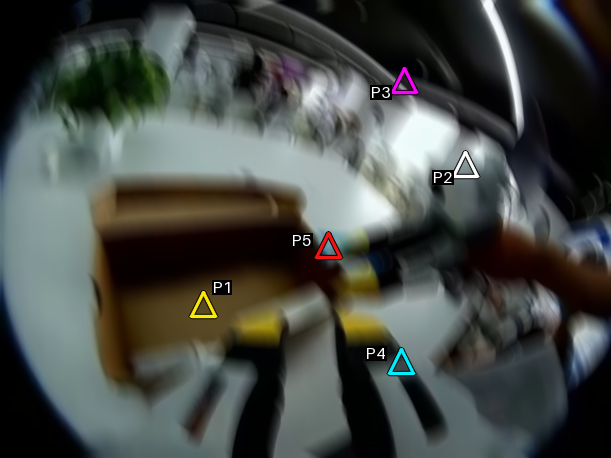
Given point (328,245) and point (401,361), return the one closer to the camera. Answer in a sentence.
Point (328,245) and point (401,361) differ in depth, and the closer of them is point (401,361).

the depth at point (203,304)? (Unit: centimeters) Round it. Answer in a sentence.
Measured from the camera, point (203,304) is 22 centimetres away.

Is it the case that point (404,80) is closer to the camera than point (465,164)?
no

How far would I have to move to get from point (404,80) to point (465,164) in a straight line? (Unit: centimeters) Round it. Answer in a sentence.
Measured in 3D, the distance from point (404,80) to point (465,164) is 538 centimetres.

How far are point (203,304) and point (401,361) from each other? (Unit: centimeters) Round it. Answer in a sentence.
The straight-line distance between point (203,304) and point (401,361) is 25 centimetres.

